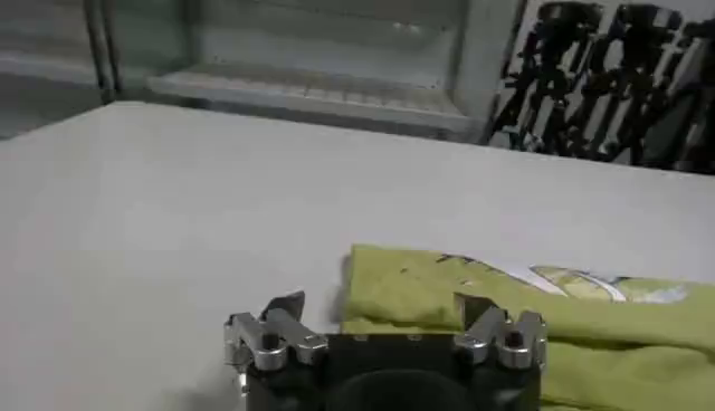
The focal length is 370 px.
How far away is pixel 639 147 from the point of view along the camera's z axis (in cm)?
128.8

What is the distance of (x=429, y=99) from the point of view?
120.4 centimetres

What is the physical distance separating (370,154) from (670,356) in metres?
0.380

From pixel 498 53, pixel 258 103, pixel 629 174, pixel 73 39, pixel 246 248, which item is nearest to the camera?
pixel 246 248

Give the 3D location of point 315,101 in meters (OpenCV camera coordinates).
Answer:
(-0.119, -0.301, 1.018)

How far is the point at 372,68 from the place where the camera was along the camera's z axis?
133.4 cm

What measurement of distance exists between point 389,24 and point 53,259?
4.129 ft

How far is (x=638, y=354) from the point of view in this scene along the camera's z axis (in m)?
0.233

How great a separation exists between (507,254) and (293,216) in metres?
0.201

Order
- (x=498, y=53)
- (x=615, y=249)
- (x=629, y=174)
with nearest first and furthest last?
1. (x=615, y=249)
2. (x=629, y=174)
3. (x=498, y=53)

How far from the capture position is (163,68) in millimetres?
1109

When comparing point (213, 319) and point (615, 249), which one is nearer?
point (213, 319)

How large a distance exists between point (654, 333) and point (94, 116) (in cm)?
66.6

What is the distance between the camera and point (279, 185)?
0.397m

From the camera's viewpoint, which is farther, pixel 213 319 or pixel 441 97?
pixel 441 97

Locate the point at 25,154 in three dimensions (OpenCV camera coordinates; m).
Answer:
(-0.353, -0.059, 0.387)

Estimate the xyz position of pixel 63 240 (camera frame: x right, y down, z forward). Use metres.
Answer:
(-0.222, 0.023, 0.274)

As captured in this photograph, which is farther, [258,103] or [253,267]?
[258,103]

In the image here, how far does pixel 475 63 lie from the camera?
1.063 meters

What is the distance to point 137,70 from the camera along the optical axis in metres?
0.977

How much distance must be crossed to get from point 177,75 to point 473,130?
0.872 m

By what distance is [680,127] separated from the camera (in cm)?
123.5

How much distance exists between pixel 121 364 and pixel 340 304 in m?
0.129
